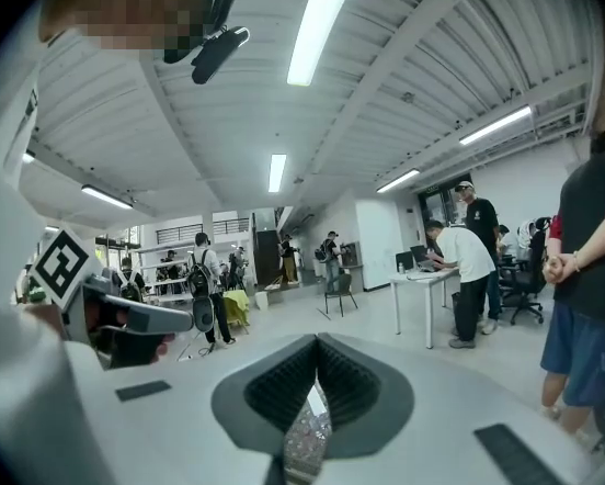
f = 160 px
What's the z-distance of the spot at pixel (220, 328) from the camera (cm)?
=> 213.4 centimeters
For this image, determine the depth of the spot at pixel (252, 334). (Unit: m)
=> 2.457 meters
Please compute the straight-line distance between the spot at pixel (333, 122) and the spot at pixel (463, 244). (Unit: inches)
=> 83.4 inches
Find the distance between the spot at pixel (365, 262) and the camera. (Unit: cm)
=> 386.8 centimeters
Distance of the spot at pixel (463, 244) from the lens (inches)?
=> 41.1 inches
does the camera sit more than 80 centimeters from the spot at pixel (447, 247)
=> yes
